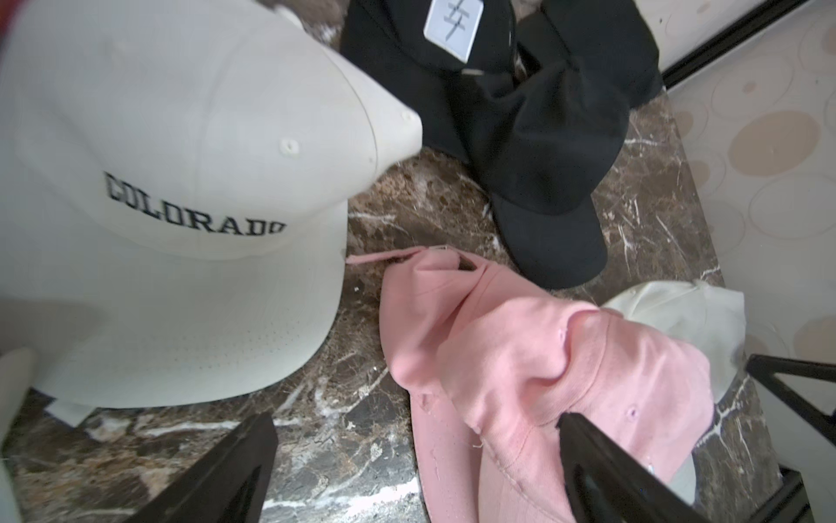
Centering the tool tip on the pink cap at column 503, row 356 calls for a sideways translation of 4.5 cm right.
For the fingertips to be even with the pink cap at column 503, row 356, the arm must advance 5.0 cm.
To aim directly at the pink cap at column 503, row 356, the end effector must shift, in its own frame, down.
